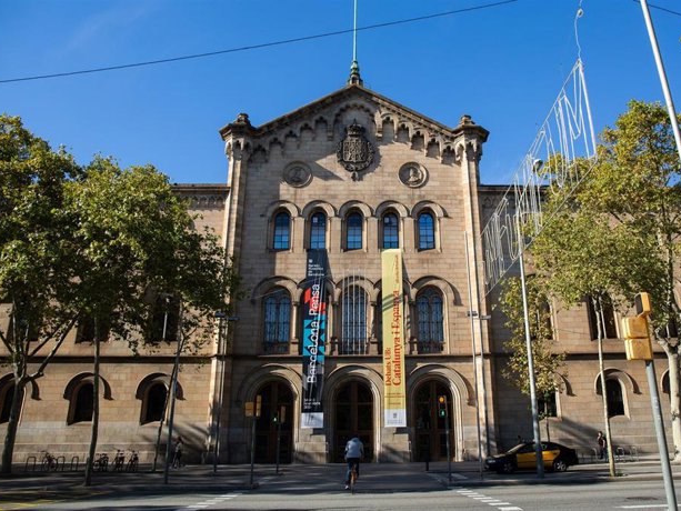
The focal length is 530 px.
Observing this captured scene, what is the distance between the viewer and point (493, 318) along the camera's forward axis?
2797cm

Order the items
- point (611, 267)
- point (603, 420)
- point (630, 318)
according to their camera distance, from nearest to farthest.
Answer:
point (630, 318) < point (611, 267) < point (603, 420)

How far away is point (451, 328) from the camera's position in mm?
27745

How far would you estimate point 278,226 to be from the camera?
30.2 metres

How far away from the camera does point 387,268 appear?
93.4 feet

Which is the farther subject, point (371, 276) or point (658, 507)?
point (371, 276)

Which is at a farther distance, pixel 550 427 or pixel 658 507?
pixel 550 427

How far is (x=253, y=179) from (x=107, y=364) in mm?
12560

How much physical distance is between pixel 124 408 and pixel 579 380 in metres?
22.8

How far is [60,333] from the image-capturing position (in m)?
22.3

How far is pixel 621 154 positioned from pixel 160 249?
19.0 m

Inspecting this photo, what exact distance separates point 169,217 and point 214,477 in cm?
1024

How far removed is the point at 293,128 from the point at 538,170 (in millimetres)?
17760

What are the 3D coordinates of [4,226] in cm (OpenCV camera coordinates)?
(-1233, -108, 1988)

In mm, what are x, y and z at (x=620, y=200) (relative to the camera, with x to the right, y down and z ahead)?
(12022, -2363, 22742)

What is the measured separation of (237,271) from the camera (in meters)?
28.4

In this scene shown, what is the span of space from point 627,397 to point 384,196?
16.3m

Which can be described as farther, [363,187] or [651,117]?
[363,187]

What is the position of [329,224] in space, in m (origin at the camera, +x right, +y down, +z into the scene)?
(-0.62, -1.71, 29.87)

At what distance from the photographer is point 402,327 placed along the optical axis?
27292 millimetres

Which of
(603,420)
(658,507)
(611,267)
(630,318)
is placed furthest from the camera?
(603,420)

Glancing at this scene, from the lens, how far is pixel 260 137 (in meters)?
31.4

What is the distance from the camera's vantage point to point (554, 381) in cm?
2455
